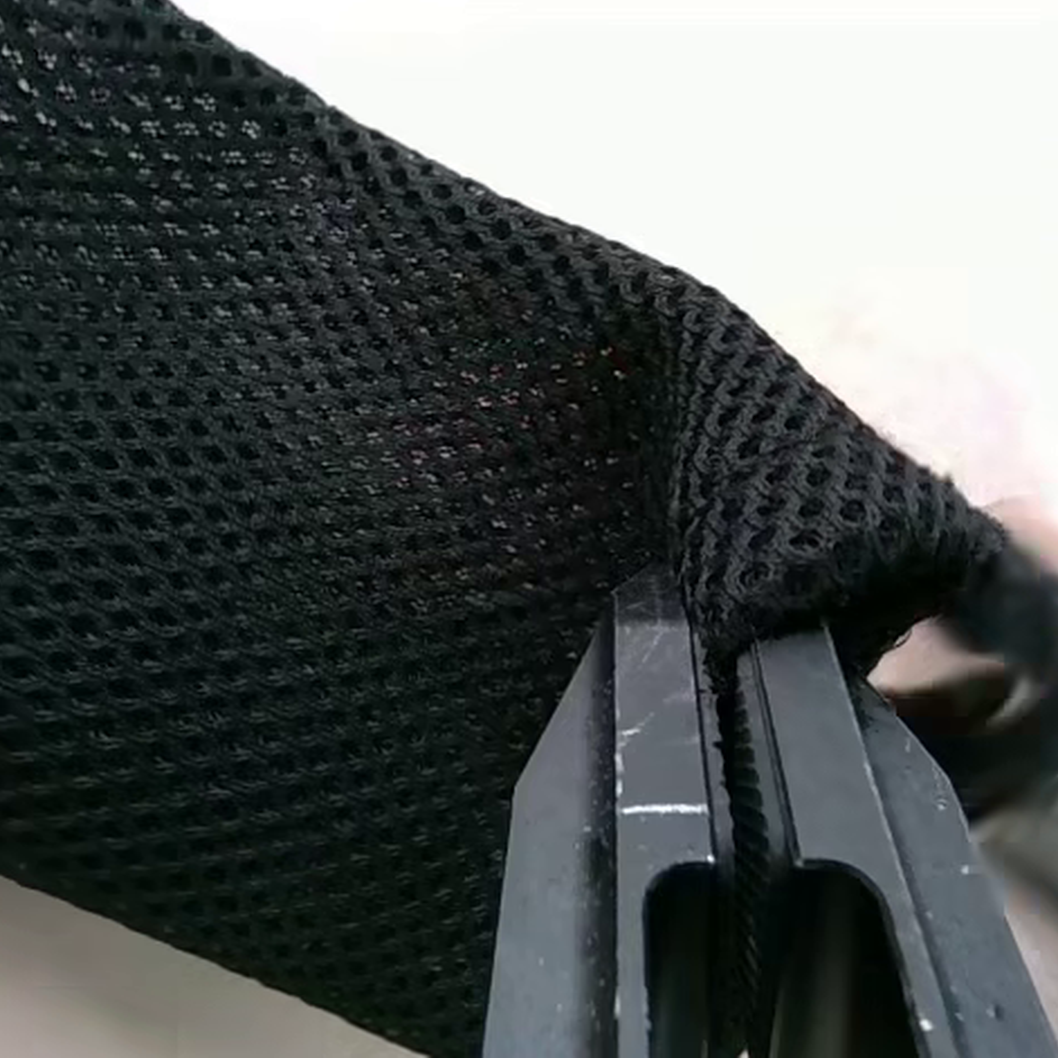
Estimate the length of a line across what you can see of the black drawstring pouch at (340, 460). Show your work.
Physical size ≈ 8.5 cm
Edge pixels: (99, 912), (485, 189)
Size in pixels = sqrt((485 - 99)^2 + (912 - 189)^2) = 820 px
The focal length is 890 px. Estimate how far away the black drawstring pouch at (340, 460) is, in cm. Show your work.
Depth = focal length * physical size / size in pixels = 890 * 8.5 / 820 = 9.2 cm
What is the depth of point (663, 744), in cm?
6.2
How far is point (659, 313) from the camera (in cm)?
9.8
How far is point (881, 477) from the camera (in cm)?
7.4
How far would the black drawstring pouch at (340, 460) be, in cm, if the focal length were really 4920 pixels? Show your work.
Depth = focal length * physical size / size in pixels = 4920 * 8.5 / 820 = 51.0 cm
